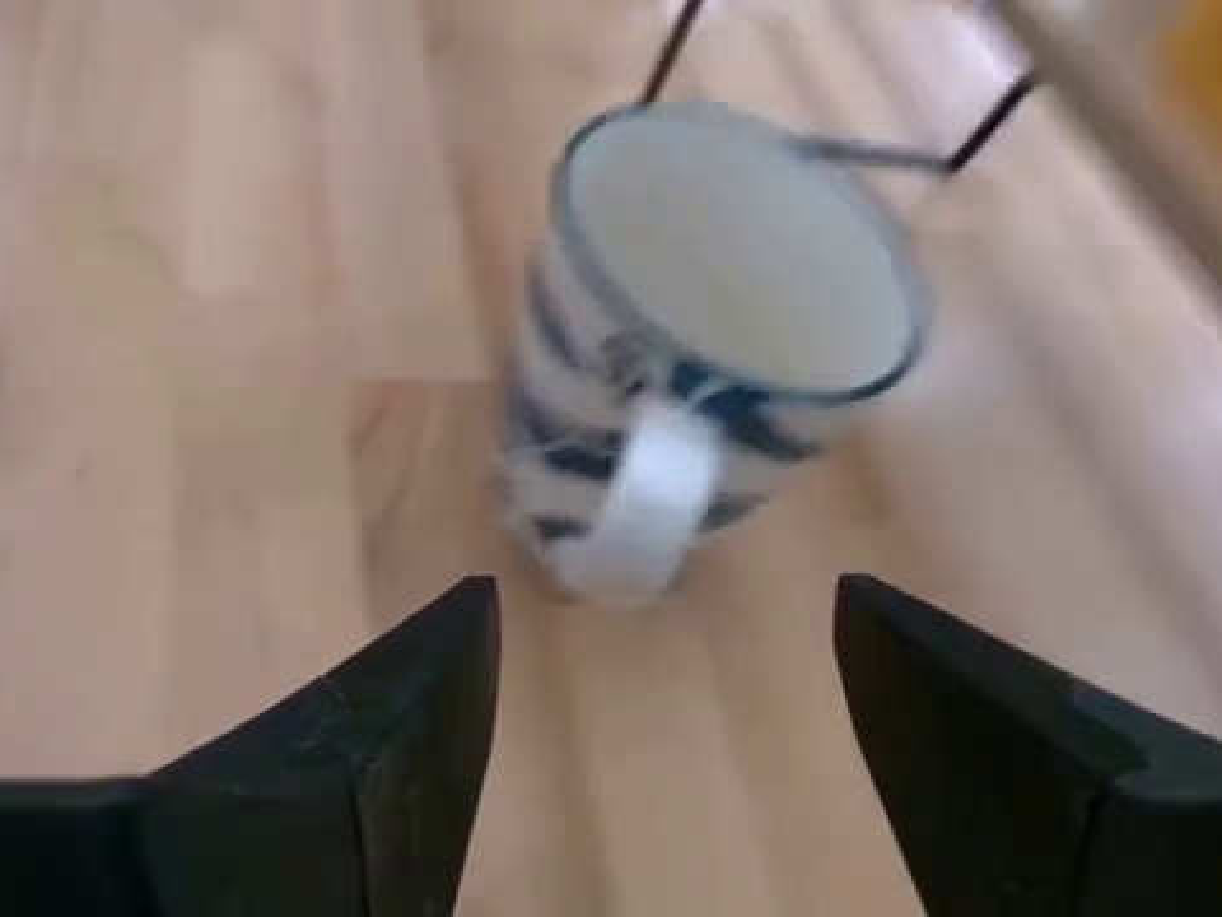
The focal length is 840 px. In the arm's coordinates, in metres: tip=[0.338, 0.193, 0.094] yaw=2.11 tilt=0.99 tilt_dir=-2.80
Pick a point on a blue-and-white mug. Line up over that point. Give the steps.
Blue-and-white mug: pixel (665, 373)
Spot straight below the gripper: (501, 803)
Gap right in the image ~ 0.006 m
Gap up in the image ~ 0.055 m
Image right, in the arm's axes = (cos(yaw), sin(yaw)) = (cos(2.11), sin(2.11)) = (-0.513, 0.858)
Image up, in the arm's axes = (-sin(yaw), cos(yaw)) = (-0.858, -0.513)
Move = gap right * image right + gap up * image up = 0.006 * (-0.513, 0.858) + 0.055 * (-0.858, -0.513) = (-0.050, -0.023) m
New position = tip + move = (0.338, 0.193) + (-0.050, -0.023) = (0.288, 0.170) m
Length of the move = sqrt((-0.050)**2 + (-0.023)**2) = 0.055 m
Lined up before the move (within 0.02 m)? 0.055 >= 0.02, so no
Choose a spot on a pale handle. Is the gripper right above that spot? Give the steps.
Pale handle: pixel (619, 561)
Spot straight below the gripper: (501, 803)
Gap right in the image ~ 0.005 m
Gap up in the image ~ 0.027 m
Image right, in the arm's axes = (cos(yaw), sin(yaw)) = (cos(2.11), sin(2.11)) = (-0.513, 0.858)
Image up, in the arm's axes = (-sin(yaw), cos(yaw)) = (-0.858, -0.513)
Move = gap right * image right + gap up * image up = 0.005 * (-0.513, 0.858) + 0.027 * (-0.858, -0.513) = (-0.026, -0.010) m
New position = tip + move = (0.338, 0.193) + (-0.026, -0.010) = (0.312, 0.183) m
Length of the move = sqrt((-0.026)**2 + (-0.010)**2) = 0.028 m
Lined up (within 0.02 m)? 0.028 >= 0.02, so no
